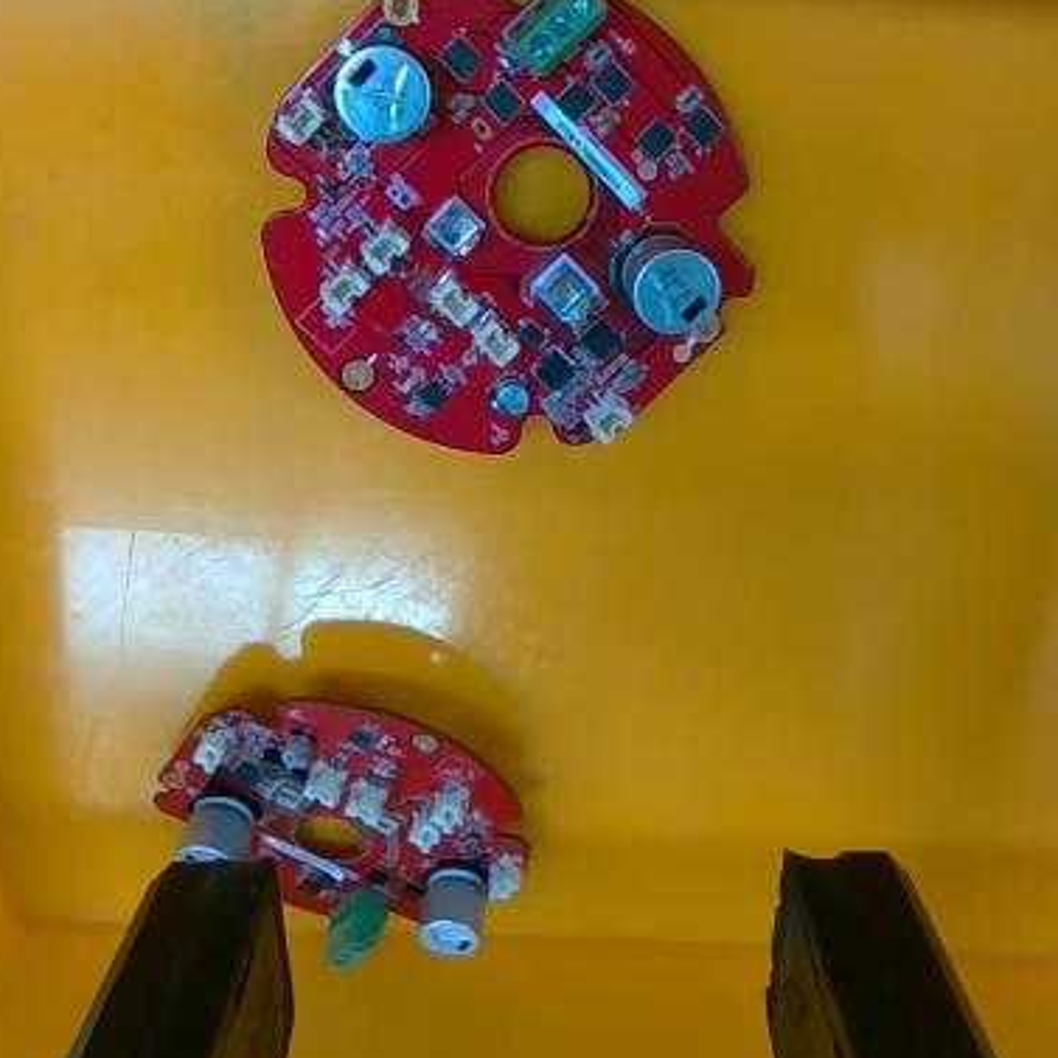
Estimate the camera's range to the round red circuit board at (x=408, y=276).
8.3 in

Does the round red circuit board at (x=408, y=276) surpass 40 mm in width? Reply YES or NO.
YES

